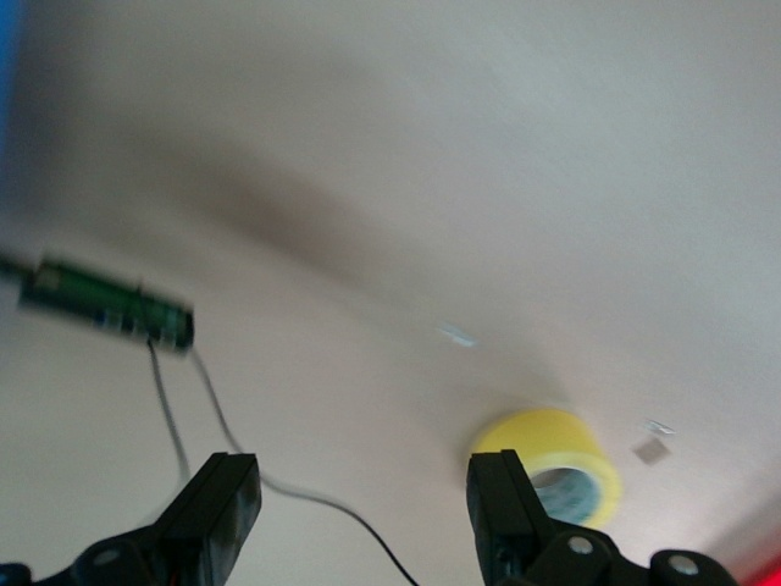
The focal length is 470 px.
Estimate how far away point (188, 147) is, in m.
0.279
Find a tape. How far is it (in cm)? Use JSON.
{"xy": [574, 476], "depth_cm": 38.0}
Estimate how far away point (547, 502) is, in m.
0.403
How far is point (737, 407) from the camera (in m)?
0.409
